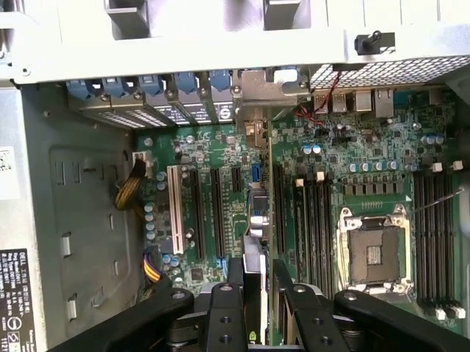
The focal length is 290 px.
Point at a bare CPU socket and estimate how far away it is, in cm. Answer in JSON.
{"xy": [374, 252], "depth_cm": 29.4}
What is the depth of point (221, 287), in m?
0.110
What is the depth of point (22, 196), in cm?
14.3
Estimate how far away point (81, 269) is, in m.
0.184
